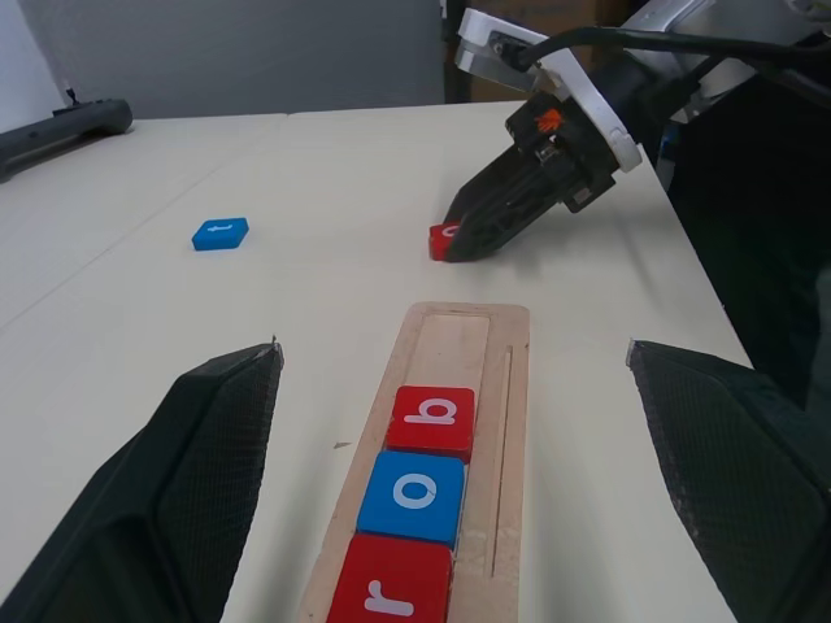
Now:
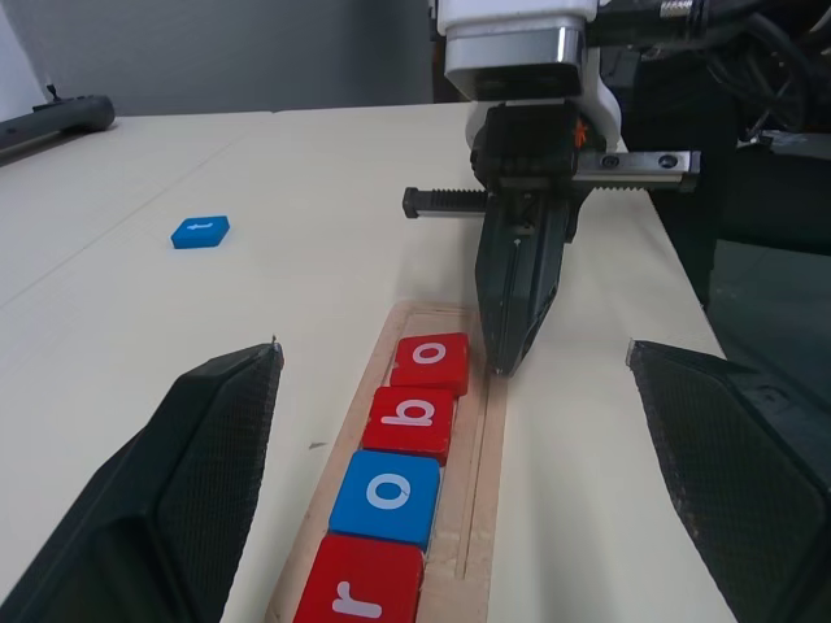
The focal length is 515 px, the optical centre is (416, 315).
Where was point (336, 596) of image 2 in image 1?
[368, 595]
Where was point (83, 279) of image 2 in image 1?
[106, 281]
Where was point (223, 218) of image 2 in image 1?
[243, 220]
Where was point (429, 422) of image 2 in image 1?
[451, 420]
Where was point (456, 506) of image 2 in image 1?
[482, 506]
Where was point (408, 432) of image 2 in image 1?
[431, 431]
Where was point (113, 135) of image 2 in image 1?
[131, 138]
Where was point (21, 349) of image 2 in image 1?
[48, 350]
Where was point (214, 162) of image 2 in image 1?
[231, 165]
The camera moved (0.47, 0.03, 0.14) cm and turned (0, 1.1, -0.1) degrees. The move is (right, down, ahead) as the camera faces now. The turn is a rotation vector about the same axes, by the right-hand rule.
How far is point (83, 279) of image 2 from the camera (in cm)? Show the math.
Same point in image 1: (106, 281)
Lens distortion: small
Corrected for the turn = (106, 281) rotated by (0, -1.1, 0.1) degrees = (92, 280)
Shift in x = 92 - 83 = 9 px, too small to triangulate
Depth by eye ≈ 30.2 cm
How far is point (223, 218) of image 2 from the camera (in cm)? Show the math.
Same point in image 1: (243, 220)
Lens distortion: small
Corrected for the turn = (243, 220) rotated by (0, -1.1, 0.1) degrees = (232, 219)
Shift in x = 232 - 223 = 9 px, too small to triangulate
Depth by eye ≈ 33.4 cm
